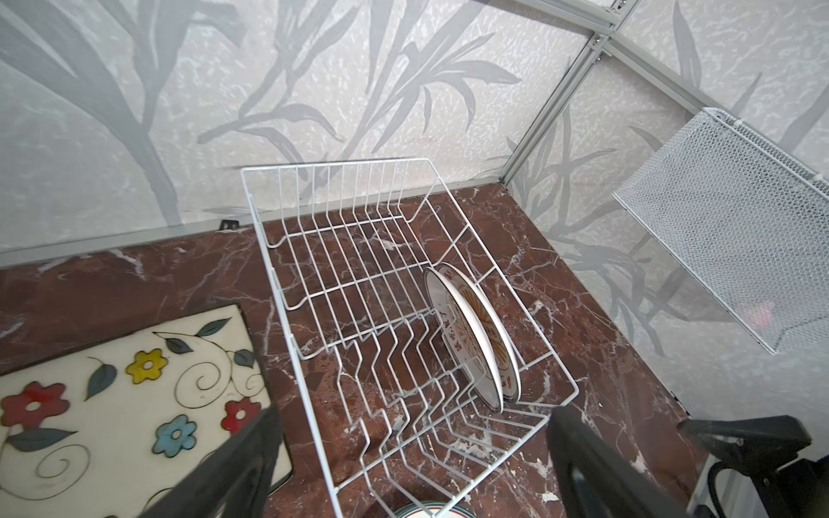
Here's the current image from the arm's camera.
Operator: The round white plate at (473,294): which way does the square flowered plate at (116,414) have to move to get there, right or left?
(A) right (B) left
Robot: (A) right
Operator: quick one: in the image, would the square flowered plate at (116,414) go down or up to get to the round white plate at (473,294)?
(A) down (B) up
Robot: (B) up
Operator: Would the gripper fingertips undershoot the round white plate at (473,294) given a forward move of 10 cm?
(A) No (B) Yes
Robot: (B) Yes
